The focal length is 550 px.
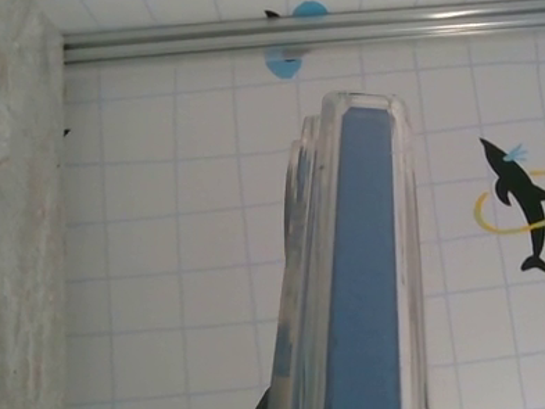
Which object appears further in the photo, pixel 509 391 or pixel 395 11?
pixel 395 11

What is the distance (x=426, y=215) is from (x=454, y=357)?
0.586 feet

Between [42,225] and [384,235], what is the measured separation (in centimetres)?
56.3

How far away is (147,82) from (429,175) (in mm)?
389

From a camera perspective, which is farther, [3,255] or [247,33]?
[247,33]

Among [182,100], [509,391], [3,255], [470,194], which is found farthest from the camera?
[182,100]

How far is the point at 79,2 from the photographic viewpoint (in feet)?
2.174

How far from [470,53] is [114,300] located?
565 millimetres

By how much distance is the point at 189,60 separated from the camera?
2.417ft

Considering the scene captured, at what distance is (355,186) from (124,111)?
0.698 metres

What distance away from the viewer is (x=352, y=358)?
60 millimetres

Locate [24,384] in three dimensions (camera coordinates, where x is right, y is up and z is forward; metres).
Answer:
(-0.223, -0.162, 0.500)

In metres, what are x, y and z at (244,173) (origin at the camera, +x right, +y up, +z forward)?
(-0.034, 0.039, 0.704)

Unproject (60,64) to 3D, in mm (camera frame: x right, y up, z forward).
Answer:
(-248, 164, 667)

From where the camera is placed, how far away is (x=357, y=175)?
74 millimetres

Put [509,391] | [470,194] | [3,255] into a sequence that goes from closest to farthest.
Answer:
[3,255]
[509,391]
[470,194]

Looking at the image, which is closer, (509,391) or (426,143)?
(509,391)

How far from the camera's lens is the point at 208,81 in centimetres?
73.4

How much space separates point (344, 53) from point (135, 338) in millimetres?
455

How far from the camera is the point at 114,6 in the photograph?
0.675 meters

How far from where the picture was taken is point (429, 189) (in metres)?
0.689

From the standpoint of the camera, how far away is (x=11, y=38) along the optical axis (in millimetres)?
552

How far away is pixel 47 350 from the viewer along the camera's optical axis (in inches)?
21.77
